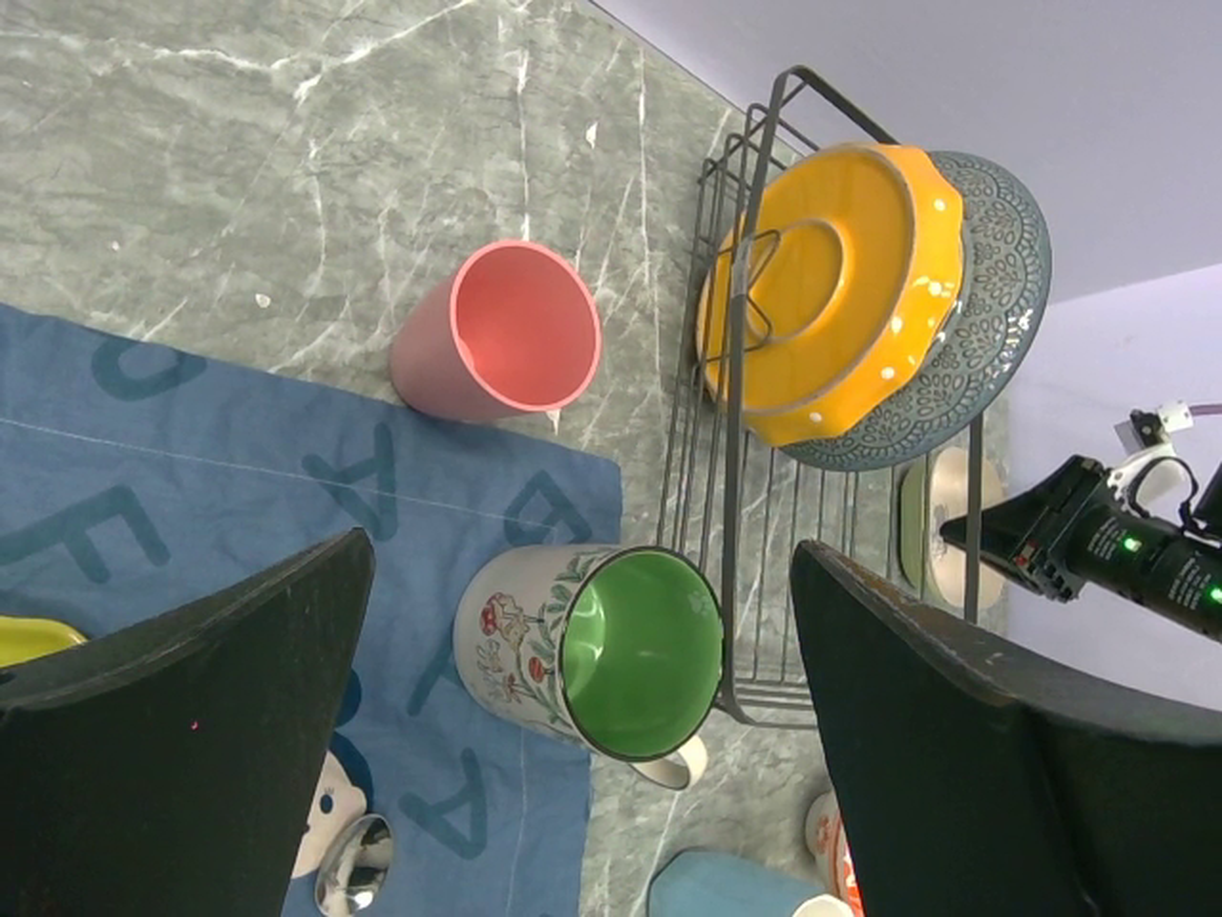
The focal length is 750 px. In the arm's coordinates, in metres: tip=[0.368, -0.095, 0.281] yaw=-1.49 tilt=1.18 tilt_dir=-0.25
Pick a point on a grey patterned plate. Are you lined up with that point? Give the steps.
Grey patterned plate: at (1007, 253)
Where the gripper would land, going straight down: (253, 574)
Error right in the picture ~ 0.315 m
Error up in the picture ~ 0.179 m
Picture right, in the arm's axes = (cos(yaw), sin(yaw)) = (cos(-1.49), sin(-1.49)) = (0.081, -0.997)
Picture up, in the arm's axes = (-sin(yaw), cos(yaw)) = (0.997, 0.081)
Move = error right * picture right + error up * picture up = 0.315 * (0.081, -0.997) + 0.179 * (0.997, 0.081) = (0.204, -0.300) m
New position = tip + move = (0.368, -0.095) + (0.204, -0.300) = (0.572, -0.395) m
Distance to move = sqrt(0.204**2 + (-0.300)**2) = 0.363 m
Lined up (within 0.02 m)? 0.363 >= 0.02, so no
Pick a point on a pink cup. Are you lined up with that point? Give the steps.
Pink cup: at (503, 342)
Where the gripper would land, going straight down: (253, 574)
Error right in the picture ~ 0.104 m
Error up in the picture ~ 0.126 m
Picture right, in the arm's axes = (cos(yaw), sin(yaw)) = (cos(-1.49), sin(-1.49)) = (0.081, -0.997)
Picture up, in the arm's axes = (-sin(yaw), cos(yaw)) = (0.997, 0.081)
Move = error right * picture right + error up * picture up = 0.104 * (0.081, -0.997) + 0.126 * (0.997, 0.081) = (0.134, -0.093) m
New position = tip + move = (0.368, -0.095) + (0.134, -0.093) = (0.502, -0.188) m
Distance to move = sqrt(0.134**2 + (-0.093)**2) = 0.163 m
Lined up (within 0.02 m)? 0.163 >= 0.02, so no
